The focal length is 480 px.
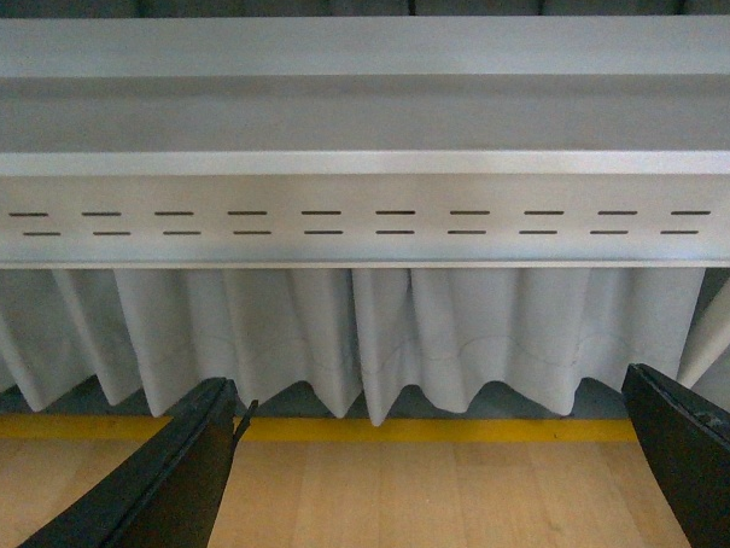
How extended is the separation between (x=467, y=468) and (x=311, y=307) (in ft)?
1.186

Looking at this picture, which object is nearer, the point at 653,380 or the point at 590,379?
the point at 653,380

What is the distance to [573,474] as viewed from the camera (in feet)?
2.452

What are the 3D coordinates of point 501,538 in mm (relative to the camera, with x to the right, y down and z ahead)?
(190, 369, 661)

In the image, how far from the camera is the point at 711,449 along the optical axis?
0.246ft

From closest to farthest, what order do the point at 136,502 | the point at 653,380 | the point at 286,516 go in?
the point at 136,502 < the point at 653,380 < the point at 286,516

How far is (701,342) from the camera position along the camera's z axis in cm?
67.9

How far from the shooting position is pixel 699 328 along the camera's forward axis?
0.684 m

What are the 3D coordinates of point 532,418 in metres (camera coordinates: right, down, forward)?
(0.297, 0.255, 0.843)

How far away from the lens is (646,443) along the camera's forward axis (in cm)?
9.1

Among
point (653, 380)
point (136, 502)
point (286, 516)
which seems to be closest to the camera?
point (136, 502)

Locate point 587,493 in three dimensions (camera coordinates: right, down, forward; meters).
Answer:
(0.338, 0.333, 0.720)

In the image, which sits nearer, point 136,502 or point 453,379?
point 136,502

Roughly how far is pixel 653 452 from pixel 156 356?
0.746 meters

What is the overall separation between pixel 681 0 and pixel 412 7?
291 mm

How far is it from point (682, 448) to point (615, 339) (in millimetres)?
748

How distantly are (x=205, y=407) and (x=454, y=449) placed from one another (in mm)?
777

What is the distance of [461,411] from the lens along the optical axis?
2.503 feet

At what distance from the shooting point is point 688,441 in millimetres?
80

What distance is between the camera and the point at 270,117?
460 millimetres

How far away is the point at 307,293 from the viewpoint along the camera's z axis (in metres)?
0.702

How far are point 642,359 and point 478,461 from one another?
0.982 ft
